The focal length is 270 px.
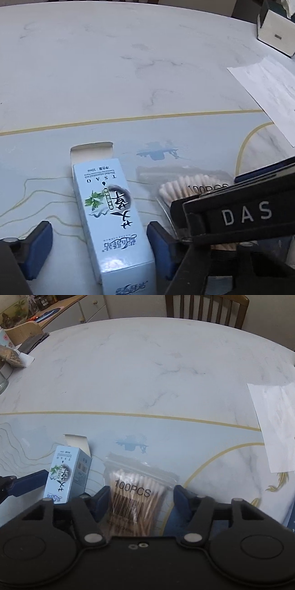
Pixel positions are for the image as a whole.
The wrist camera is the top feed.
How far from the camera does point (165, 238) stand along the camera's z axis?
12.6 cm

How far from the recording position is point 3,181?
0.17 metres

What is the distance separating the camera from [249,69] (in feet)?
1.18

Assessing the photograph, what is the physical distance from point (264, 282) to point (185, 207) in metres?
0.06

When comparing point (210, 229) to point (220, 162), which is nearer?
point (210, 229)

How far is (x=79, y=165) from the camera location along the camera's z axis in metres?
0.16

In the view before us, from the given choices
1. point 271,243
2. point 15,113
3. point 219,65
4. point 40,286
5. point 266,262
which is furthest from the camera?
point 219,65

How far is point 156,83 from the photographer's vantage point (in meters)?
0.29

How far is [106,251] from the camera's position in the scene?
128mm

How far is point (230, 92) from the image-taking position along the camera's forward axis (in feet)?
1.02

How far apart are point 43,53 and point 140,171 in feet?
0.62

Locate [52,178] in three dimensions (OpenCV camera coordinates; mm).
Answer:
(-68, 22, 183)

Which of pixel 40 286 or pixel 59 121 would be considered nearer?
pixel 40 286

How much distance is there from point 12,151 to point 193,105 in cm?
18.2

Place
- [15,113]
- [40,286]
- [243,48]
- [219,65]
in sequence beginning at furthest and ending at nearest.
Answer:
[243,48] → [219,65] → [15,113] → [40,286]

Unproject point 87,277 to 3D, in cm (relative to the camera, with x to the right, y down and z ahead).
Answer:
(-3.4, 7.9, 14.5)

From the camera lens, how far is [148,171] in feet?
0.68

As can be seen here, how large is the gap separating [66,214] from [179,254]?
0.09 m

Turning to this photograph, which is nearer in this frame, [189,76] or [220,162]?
[220,162]

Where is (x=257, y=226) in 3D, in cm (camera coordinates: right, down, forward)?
(4.0, 2.7, 8.7)

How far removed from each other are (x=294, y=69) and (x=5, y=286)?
534 mm

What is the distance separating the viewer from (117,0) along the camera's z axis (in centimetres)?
98.6

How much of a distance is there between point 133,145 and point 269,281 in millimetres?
167
